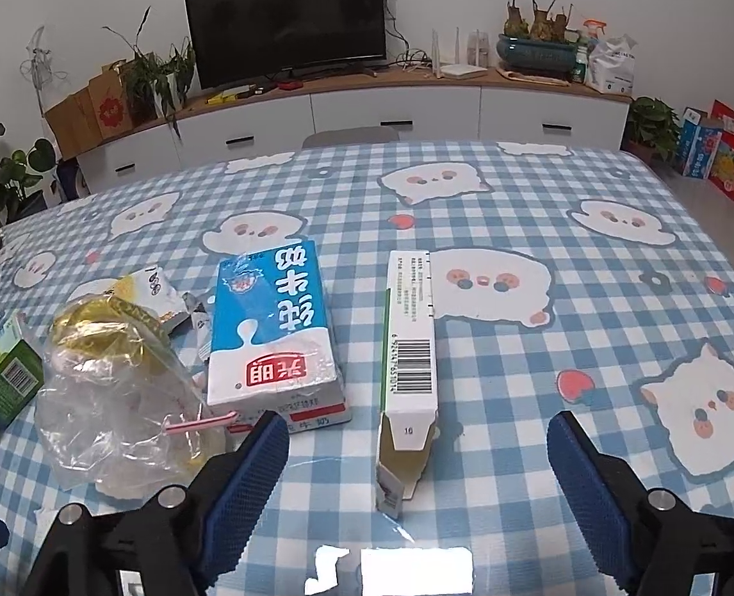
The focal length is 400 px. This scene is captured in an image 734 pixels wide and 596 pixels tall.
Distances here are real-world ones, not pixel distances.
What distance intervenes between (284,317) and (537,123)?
4.378ft

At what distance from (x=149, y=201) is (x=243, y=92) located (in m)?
1.049

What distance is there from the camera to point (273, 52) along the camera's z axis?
3.994 feet

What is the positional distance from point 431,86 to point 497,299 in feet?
3.775

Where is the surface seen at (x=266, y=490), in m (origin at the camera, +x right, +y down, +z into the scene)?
(-0.028, 0.051, 0.094)

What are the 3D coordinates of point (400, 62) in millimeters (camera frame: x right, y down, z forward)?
(97, -883, 1288)

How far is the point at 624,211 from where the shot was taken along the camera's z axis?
0.319 m

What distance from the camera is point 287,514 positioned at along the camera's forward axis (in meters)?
0.166

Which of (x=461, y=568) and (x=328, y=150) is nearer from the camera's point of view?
(x=461, y=568)

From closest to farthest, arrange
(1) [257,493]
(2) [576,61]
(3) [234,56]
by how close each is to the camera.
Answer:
(1) [257,493] → (2) [576,61] → (3) [234,56]

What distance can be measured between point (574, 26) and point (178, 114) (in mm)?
1535

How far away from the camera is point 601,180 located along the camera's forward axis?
36.6cm

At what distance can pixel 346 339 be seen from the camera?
9.50 inches

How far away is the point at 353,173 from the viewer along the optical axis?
1.329 ft

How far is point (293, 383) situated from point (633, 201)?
37.1 centimetres

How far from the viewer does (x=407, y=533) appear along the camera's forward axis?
15.3cm

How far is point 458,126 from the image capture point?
124.8cm

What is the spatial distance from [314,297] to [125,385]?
0.107m

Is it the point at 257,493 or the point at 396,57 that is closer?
the point at 257,493

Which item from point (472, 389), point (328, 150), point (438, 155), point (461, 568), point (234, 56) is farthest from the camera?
point (234, 56)

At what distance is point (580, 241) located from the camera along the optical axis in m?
0.289

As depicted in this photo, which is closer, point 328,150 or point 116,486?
point 116,486

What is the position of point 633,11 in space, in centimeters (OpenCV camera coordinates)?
(98.9, -117.9, 98.3)
